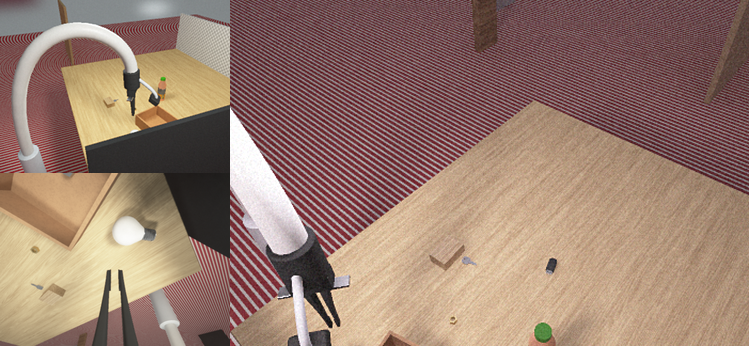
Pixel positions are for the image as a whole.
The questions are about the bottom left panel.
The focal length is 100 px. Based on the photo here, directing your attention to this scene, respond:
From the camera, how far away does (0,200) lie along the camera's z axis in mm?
155

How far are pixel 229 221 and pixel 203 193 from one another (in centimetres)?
8.4

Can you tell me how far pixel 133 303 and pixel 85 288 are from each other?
4.571 feet

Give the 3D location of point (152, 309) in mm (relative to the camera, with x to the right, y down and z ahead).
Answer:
(626, 836, 1644)

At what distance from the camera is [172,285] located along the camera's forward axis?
4.352ft

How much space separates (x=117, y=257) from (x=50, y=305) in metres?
0.351

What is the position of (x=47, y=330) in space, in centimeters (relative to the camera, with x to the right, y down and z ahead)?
(-35.3, 37.2, 51.7)

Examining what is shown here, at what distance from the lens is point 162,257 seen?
276mm

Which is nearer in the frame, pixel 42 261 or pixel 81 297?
pixel 42 261

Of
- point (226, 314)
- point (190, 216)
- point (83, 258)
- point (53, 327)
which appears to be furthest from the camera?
point (226, 314)

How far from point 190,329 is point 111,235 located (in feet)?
9.308

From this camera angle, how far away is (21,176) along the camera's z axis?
176 mm

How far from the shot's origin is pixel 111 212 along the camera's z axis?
0.694 feet

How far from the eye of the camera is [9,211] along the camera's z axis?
0.152 metres

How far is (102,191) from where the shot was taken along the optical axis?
0.136 m

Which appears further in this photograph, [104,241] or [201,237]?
[201,237]

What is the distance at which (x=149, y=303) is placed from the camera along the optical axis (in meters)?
1.553
